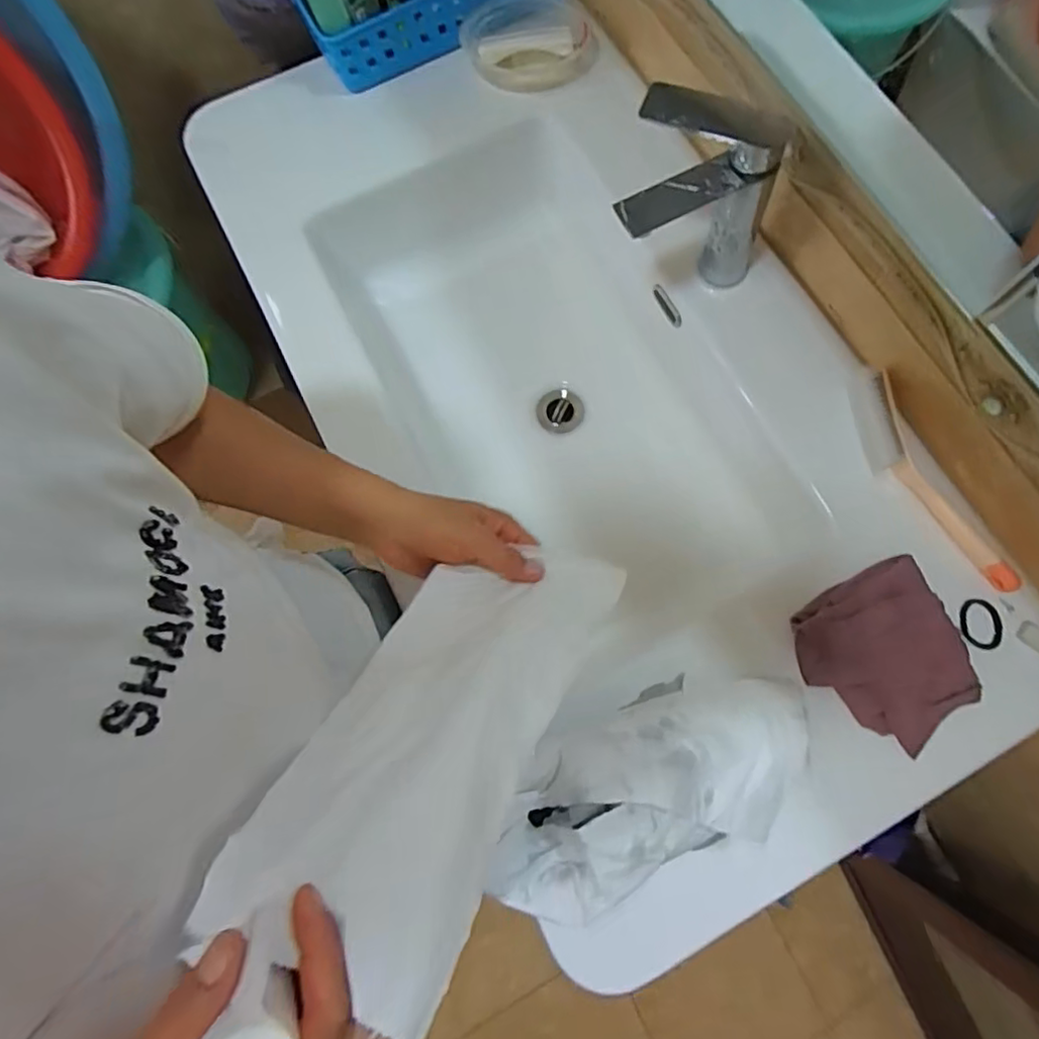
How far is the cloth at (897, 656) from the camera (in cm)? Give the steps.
Endpoints: (820, 593), (923, 750)
True size ≈ 16.1 cm
Size in the image = √((923 − 820)² + (750 − 593)²) = 188 px
Focal length ≈ 610 px
Depth = focal length × true size / size in the image = 610 × 16.1 / 188 = 52.2 cm
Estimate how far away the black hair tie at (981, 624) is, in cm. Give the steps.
Endpoints: (980, 598), (980, 650)
True size ≈ 4.6 cm
Size in the image = 650 − 598 = 52 px
Depth = focal length × true size / size in the image = 610 × 4.6 / 52 = 54.0 cm
